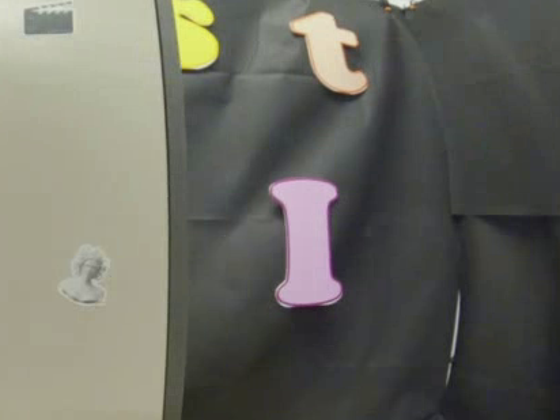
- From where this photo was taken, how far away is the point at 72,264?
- Roughly 12 inches from the viewpoint.
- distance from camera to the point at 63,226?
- Close to 12 inches.
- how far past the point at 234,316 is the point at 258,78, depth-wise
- Just about 6 inches.
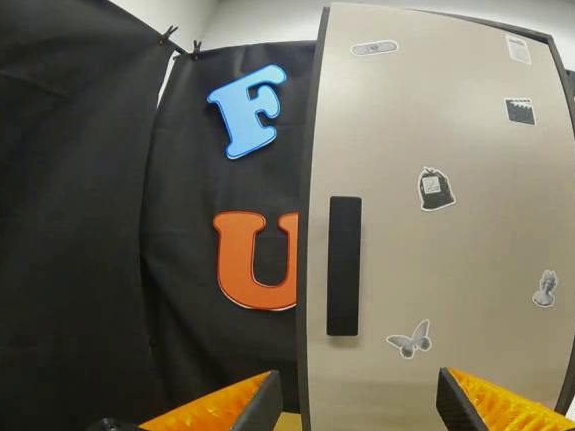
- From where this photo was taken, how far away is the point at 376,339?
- Roughly 13 inches from the viewpoint.
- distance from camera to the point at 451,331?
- Close to 12 inches.
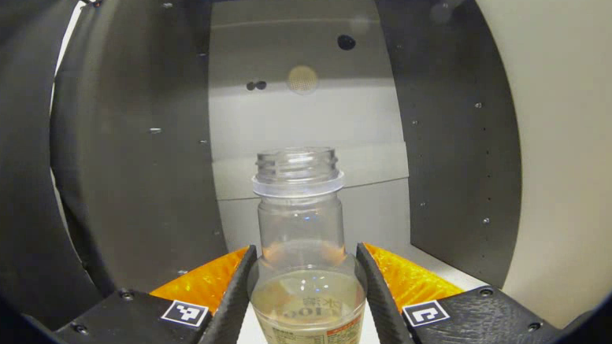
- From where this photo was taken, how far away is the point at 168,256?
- Roughly 8 inches from the viewpoint.
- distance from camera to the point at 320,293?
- Close to 4 inches.
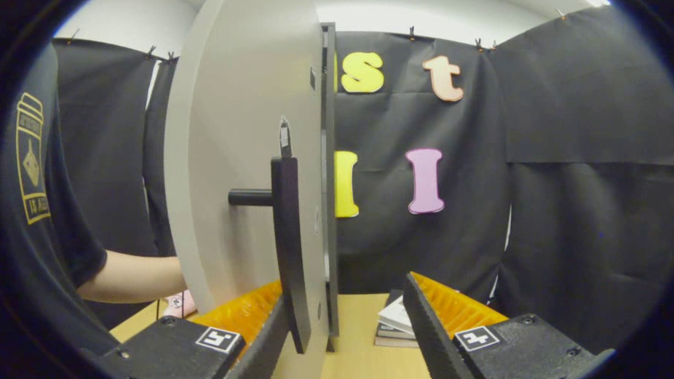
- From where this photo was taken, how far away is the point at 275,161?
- Roughly 5 inches from the viewpoint.
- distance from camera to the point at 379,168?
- Close to 39 inches.
